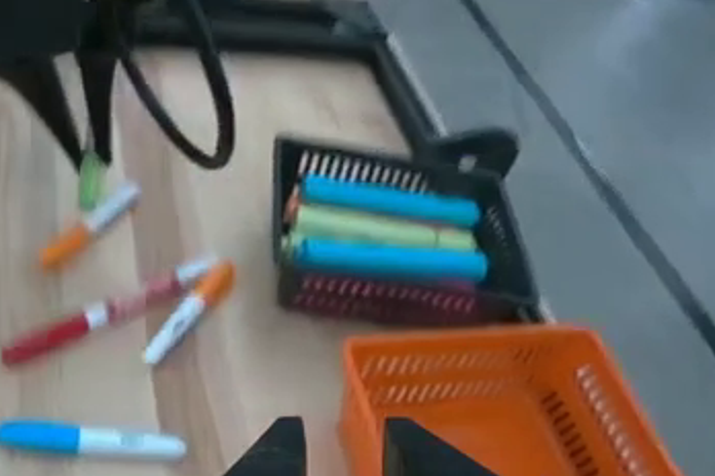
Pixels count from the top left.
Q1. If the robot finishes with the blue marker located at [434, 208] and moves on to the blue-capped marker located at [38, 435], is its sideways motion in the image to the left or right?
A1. left

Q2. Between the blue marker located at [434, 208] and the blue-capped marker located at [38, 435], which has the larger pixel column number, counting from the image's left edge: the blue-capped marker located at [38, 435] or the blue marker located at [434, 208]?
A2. the blue marker

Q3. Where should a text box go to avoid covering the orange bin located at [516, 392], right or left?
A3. left

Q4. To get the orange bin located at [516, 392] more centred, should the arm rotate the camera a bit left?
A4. no

